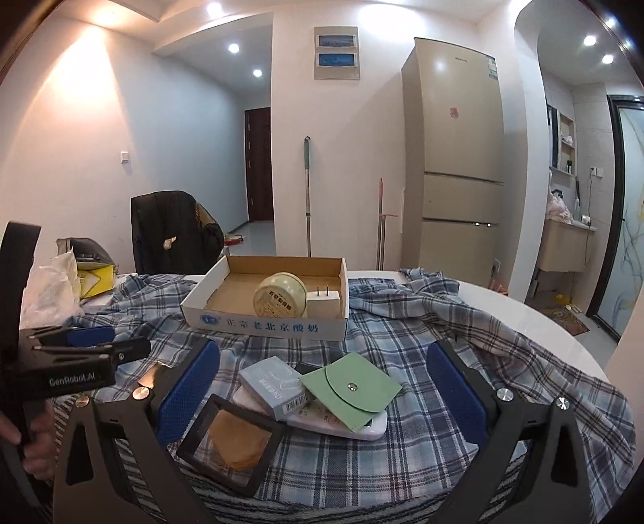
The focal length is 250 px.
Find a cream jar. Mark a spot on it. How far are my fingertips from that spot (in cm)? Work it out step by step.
Where the fingertips would meet: pixel (323, 337), depth: about 12.9 cm
Cream jar: pixel (282, 298), depth: about 31.7 cm
Forward = object depth - fingertip depth = 31.7 - 12.9 = 18.8 cm
Right of the fingertips: about -5.1 cm
Down from the fingertips: about 0.2 cm
Distance = sqrt(forward^2 + right^2 + down^2) = sqrt(18.8^2 + (-5.1)^2 + 0.2^2) = 19.5 cm
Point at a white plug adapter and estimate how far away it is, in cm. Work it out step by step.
Position in the image: (324, 304)
Opposite edges: (306, 303), (340, 303)
Size in pixels = 340 - 306 = 34 px
True size: about 4.5 cm
Depth = focal length * true size / size in pixels = 250 * 4.5 / 34 = 33.1 cm
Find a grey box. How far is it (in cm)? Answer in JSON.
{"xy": [274, 383], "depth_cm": 20.3}
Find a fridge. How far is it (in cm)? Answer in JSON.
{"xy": [459, 161], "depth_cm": 107.2}
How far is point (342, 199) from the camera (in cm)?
168.5
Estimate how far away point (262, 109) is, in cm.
368.7
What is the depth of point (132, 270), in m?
1.692
